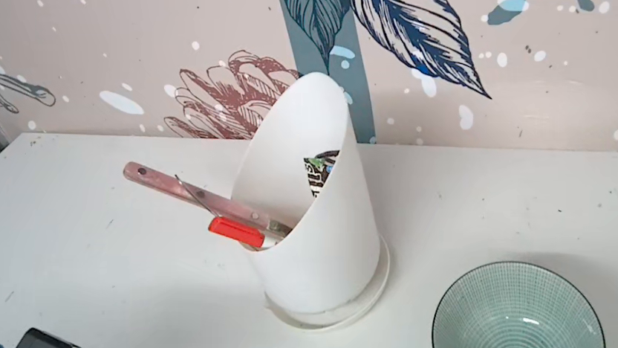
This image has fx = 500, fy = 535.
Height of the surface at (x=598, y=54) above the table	3.2 in
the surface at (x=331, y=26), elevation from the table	5.1 in
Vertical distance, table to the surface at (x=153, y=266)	0.0 in
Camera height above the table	14.9 in
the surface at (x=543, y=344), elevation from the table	1.1 in
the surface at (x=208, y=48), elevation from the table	4.4 in
